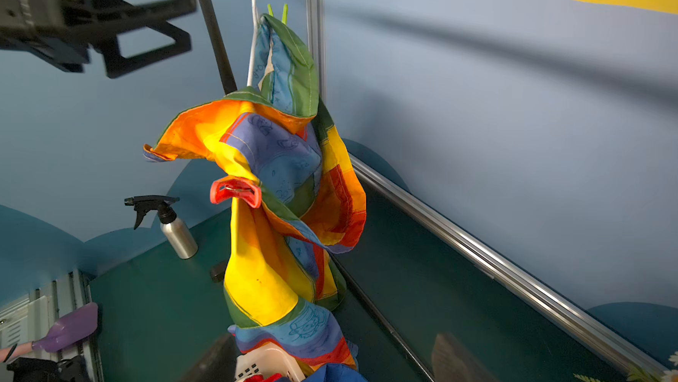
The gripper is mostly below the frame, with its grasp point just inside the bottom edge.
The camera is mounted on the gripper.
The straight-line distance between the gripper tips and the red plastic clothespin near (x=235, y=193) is 13 centimeters.
